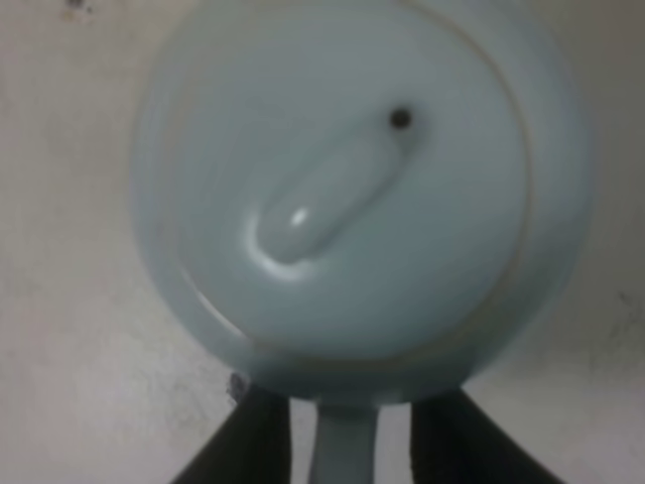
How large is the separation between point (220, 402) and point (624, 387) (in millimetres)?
104

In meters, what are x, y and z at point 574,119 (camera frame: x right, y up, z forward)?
(0.058, 0.029, 0.145)

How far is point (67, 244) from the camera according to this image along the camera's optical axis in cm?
16.9

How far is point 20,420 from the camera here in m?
0.178

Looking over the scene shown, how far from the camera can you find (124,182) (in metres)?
0.165

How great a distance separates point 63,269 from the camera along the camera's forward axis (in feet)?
0.559

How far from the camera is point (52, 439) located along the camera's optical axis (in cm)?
17.7

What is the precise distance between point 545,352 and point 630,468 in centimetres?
3.6

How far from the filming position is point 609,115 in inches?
5.74

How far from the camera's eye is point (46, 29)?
0.533 feet

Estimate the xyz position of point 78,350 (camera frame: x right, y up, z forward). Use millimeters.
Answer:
(-69, -30, 173)

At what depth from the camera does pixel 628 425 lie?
0.154 metres

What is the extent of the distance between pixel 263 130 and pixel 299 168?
0.036 ft

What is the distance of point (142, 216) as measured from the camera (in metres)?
0.163

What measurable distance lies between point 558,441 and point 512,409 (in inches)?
0.54

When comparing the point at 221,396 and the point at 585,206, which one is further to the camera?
the point at 221,396

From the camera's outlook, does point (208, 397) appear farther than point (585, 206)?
Yes

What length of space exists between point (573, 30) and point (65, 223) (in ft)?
0.453

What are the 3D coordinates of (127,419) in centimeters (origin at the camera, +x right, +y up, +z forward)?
(-5.5, -4.9, 17.3)

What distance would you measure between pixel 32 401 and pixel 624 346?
160 millimetres
